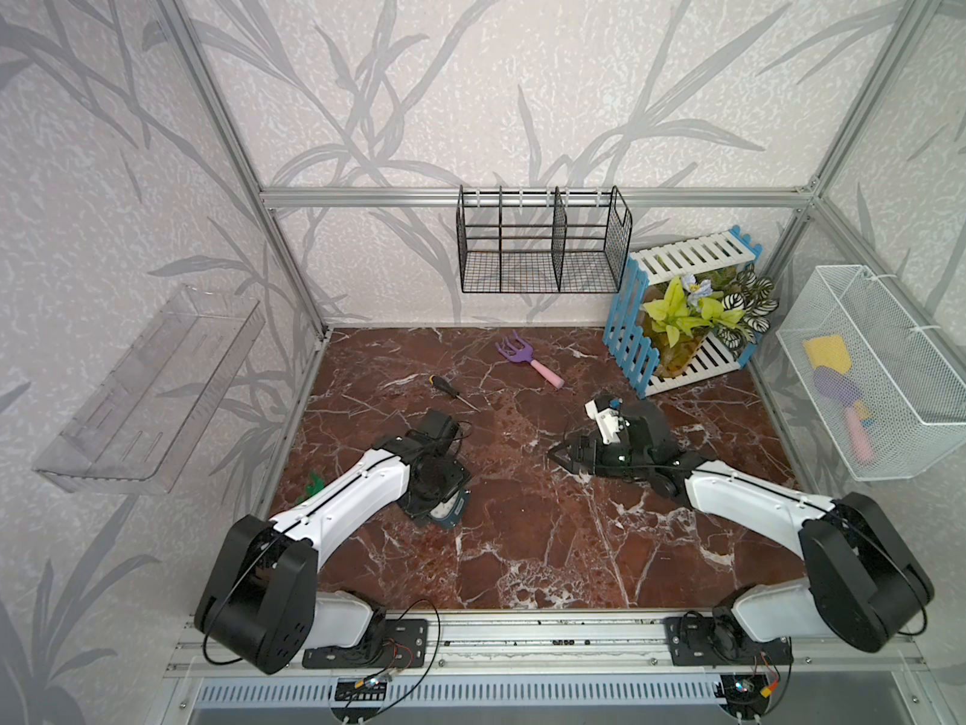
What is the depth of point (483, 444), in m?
0.994
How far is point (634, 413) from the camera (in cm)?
70.8
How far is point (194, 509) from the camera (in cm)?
79.5
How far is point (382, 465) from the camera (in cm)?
58.2
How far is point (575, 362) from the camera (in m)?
1.155
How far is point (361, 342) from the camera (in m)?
1.200
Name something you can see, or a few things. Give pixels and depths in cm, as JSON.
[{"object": "green potted plant", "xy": [729, 306], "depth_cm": 89.9}, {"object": "blue white slatted crate", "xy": [628, 333], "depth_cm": 105.3}, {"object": "purple rake pink handle", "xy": [520, 351], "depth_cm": 118.1}]
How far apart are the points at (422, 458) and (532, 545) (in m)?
0.364
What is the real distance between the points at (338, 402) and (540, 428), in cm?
49.1
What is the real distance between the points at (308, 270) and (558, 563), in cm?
90.1
